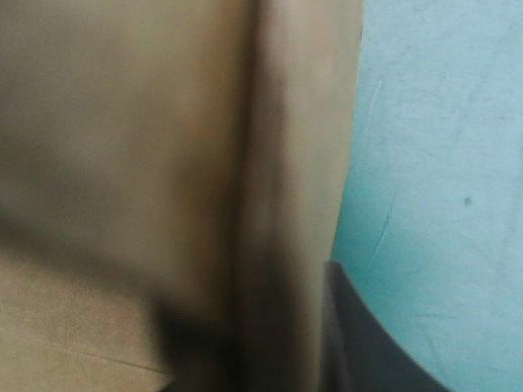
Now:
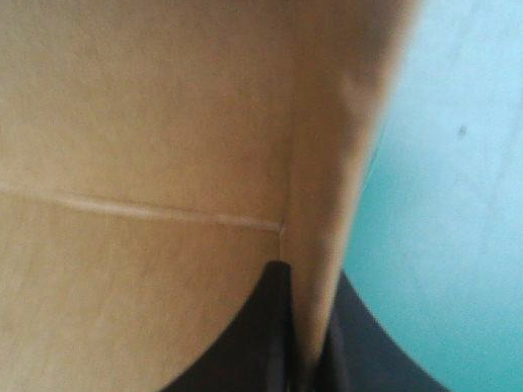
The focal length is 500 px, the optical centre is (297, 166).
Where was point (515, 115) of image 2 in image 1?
[515, 190]
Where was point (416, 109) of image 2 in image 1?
[424, 182]
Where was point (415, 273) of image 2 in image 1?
[426, 341]
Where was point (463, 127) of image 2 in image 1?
[468, 198]
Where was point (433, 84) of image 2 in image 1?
[439, 160]
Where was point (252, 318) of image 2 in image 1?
on the gripper
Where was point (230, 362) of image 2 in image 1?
on the gripper
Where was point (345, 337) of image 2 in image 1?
on the gripper
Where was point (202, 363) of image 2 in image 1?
on the gripper
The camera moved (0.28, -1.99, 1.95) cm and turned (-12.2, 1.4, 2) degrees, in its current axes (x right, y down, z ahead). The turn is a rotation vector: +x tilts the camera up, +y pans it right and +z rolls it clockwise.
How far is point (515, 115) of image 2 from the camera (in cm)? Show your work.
In image 1: (515, 190)
Lens distortion: small
Without the rotation = (515, 190) rotated by (12.2, -1.4, -2) degrees = (502, 76)
Parallax in y = 76 - 115 = -39 px
Pixels from centre = 76 - 166 = -90 px
Depth = (focal length × move down - pixels from centre × move ahead) / parallax = (500 × (-1.99) - (-90) × 1.95) / (-39) = (-995 - (-175.5)) / (-39) = -819.5 / (-39) = 21.0 cm
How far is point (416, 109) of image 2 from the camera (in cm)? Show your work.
In image 1: (424, 182)
Lens distortion: small
Without the rotation = (424, 182) rotated by (12.2, -1.4, -2) degrees = (412, 70)
Parallax in y = 70 - 109 = -39 px
Pixels from centre = 70 - 166 = -96 px
Depth = (focal length × move down - pixels from centre × move ahead) / parallax = (500 × (-1.99) - (-96) × 1.95) / (-39) = (-995 - (-187.2)) / (-39) = -807.8 / (-39) = 20.7 cm
